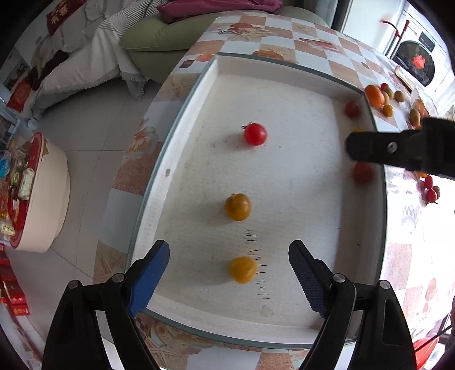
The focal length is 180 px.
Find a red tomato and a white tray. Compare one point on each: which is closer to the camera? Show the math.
Red tomato: at (255, 134), depth ≈ 15.0 cm
White tray: at (284, 319), depth ≈ 12.1 cm
Comparison: 12.1 < 15.0
Answer: white tray
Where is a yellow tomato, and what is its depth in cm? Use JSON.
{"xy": [242, 269], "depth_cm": 12.4}
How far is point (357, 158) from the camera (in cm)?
8.3
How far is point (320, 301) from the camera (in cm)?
6.2
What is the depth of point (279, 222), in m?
0.145
